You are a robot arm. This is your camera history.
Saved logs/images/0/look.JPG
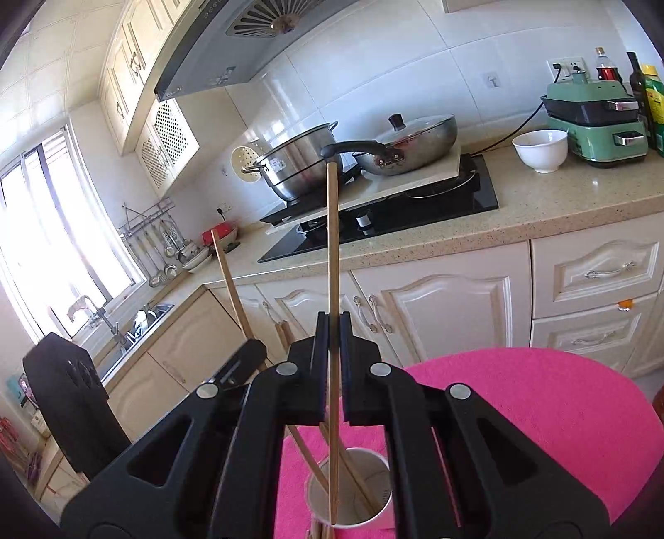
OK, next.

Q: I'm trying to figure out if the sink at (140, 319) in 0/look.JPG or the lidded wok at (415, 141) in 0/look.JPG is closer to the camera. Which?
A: The lidded wok
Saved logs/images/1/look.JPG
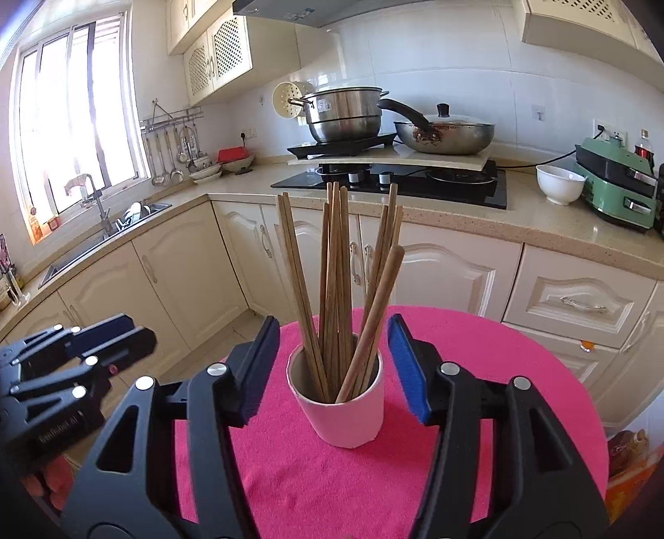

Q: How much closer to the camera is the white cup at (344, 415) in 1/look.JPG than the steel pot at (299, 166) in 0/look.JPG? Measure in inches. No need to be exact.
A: 22 in
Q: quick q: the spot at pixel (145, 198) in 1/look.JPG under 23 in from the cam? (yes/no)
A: No
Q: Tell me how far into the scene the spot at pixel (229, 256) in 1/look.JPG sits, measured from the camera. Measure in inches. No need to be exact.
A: Approximately 48 in
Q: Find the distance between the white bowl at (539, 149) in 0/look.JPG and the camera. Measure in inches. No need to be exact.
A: Approximately 15 in
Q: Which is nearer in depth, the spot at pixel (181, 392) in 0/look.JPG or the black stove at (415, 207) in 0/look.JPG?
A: The black stove at (415, 207) in 0/look.JPG
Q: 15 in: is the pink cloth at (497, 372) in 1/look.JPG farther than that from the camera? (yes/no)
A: No
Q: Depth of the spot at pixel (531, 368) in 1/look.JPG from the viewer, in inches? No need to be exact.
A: Approximately 9 in
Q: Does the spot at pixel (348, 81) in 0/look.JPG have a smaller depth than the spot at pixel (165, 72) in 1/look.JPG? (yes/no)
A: Yes
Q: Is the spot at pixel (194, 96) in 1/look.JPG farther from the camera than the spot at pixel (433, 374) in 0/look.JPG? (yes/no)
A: Yes
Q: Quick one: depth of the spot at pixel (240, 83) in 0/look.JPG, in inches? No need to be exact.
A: Approximately 40 in
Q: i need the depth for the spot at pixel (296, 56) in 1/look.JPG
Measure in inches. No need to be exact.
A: Approximately 40 in
